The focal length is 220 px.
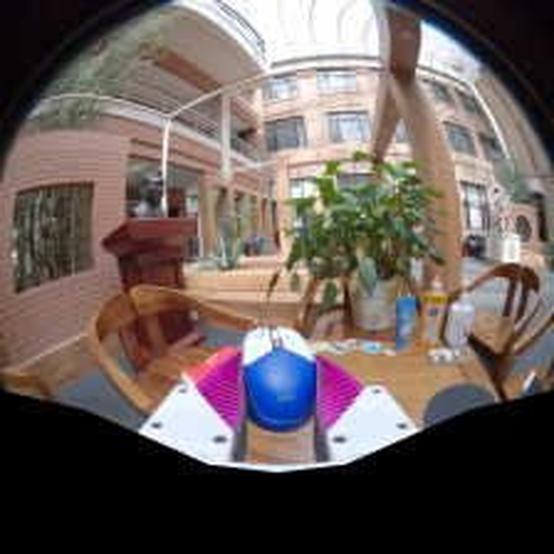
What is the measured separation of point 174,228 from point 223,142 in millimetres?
5773

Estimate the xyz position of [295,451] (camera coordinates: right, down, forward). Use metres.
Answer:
(0.031, 0.302, 0.278)

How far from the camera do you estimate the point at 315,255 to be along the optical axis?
3.546ft

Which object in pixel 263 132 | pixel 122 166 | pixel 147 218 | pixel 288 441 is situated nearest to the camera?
pixel 288 441

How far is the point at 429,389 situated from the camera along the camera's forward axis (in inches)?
13.80

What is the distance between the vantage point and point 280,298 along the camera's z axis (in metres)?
1.873

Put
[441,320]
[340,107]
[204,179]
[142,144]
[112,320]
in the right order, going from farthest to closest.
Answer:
[340,107], [204,179], [142,144], [112,320], [441,320]

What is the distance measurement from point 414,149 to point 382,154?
8.788 feet

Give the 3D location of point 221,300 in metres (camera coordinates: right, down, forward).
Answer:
(-0.543, 0.233, 2.042)

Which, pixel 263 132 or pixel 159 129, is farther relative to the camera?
pixel 263 132

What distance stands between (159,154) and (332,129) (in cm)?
564.3

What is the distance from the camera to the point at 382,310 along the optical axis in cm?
94.7

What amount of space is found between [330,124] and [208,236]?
222.90 inches

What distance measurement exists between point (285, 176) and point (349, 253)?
4.229 m

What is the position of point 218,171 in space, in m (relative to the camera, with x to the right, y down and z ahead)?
(-1.761, -3.142, 5.814)

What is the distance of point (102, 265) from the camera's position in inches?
57.78

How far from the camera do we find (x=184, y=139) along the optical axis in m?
4.456

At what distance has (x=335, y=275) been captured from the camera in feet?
3.281

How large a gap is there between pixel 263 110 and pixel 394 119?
23.093ft

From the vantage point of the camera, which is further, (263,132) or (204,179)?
(263,132)

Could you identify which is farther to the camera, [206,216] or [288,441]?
[206,216]

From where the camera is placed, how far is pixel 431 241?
136.1 centimetres

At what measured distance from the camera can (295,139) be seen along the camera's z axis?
6.999m
